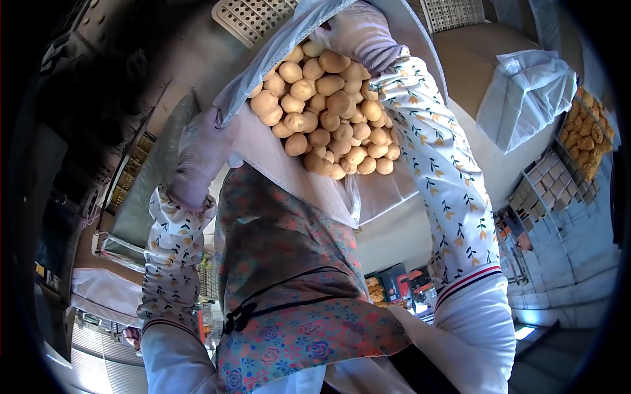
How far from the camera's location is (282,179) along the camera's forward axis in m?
0.336

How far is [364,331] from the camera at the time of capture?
0.589 feet

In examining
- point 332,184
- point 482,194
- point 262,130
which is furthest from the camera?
point 332,184

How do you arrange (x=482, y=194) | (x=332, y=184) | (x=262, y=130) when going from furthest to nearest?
1. (x=332, y=184)
2. (x=262, y=130)
3. (x=482, y=194)

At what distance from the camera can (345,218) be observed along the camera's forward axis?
1.609 feet

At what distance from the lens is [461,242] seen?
16.9cm

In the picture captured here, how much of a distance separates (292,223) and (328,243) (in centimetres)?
10.2

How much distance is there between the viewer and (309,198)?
1.310 feet

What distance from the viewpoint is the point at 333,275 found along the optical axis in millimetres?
348

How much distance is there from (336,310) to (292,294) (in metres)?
0.076

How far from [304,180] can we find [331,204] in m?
0.097

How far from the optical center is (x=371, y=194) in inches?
20.98

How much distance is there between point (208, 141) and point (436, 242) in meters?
0.288

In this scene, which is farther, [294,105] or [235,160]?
[294,105]

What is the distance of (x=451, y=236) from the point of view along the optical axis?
0.178 metres

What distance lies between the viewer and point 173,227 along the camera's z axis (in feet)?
0.613

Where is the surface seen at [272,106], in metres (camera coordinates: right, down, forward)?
(-0.077, -0.160, 0.326)

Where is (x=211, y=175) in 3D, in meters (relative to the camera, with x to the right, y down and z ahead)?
(-0.122, -0.025, 0.213)

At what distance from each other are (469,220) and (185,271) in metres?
0.349

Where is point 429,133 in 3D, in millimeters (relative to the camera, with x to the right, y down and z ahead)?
(126, -71, 193)

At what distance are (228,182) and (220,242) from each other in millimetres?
162

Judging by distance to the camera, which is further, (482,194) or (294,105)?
(294,105)

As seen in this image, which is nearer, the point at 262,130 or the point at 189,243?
the point at 189,243
